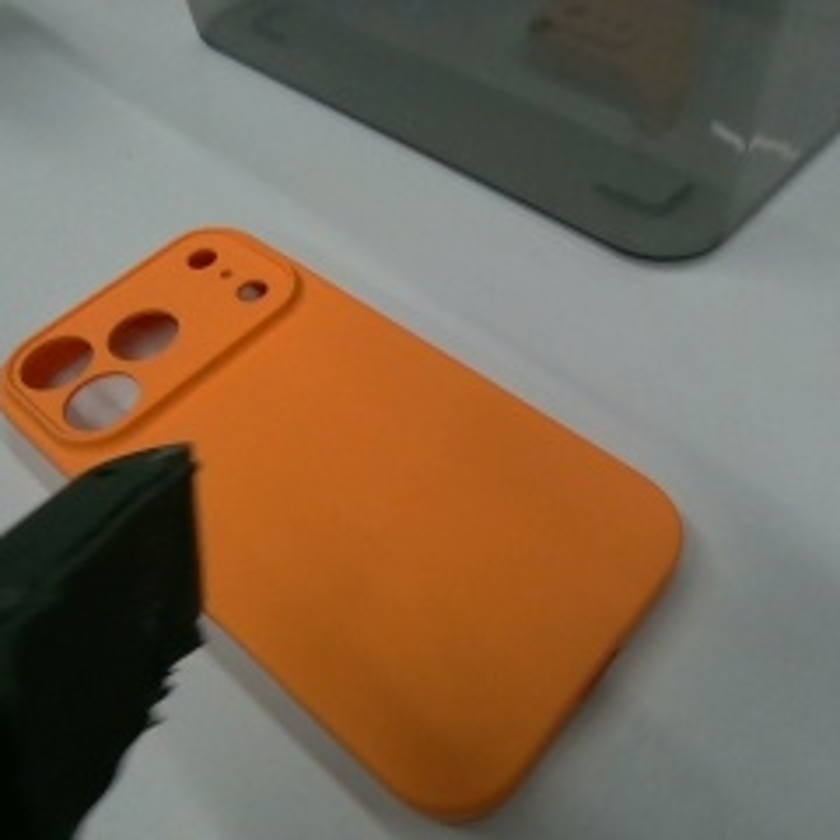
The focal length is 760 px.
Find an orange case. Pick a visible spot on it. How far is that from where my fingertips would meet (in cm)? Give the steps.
Where the fingertips would meet: at (521, 464), depth ≈ 11.2 cm
Orange case: at (439, 547), depth ≈ 14.4 cm
Ahead = object depth - fingertip depth = 14.4 - 11.2 = 3.2 cm
Right of the fingertips ≈ -1.3 cm
Down from the fingertips ≈ 1.8 cm
Distance = sqrt(ahead^2 + right^2 + down^2) = sqrt(3.2^2 + (-1.3)^2 + 1.8^2) = 3.9 cm
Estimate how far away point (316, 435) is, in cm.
16.1
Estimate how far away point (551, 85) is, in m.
0.253
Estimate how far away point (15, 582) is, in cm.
6.1
